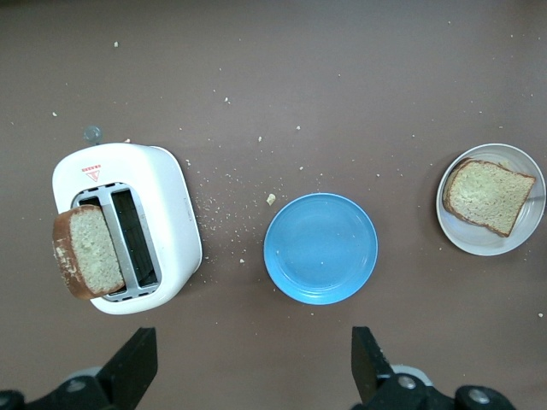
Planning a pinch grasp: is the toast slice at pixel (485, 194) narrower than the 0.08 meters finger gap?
No.
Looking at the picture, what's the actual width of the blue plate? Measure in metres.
~0.197 meters.
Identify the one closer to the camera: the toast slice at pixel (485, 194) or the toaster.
The toaster.
